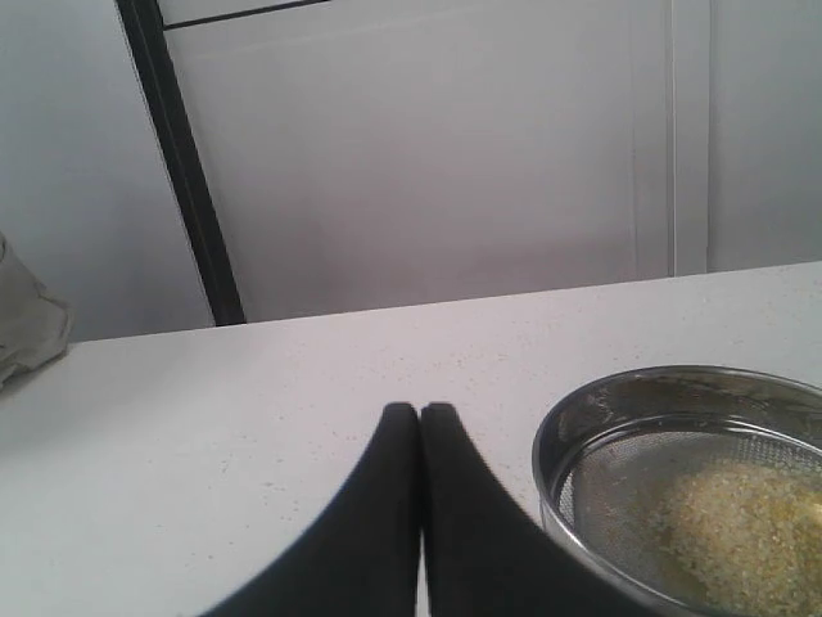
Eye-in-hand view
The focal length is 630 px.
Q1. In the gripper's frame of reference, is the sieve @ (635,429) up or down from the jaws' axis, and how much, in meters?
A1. 0.180 m down.

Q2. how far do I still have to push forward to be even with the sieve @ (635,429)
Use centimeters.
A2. 27.6 cm.

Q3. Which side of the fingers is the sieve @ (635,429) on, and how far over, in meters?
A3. 0.155 m right.

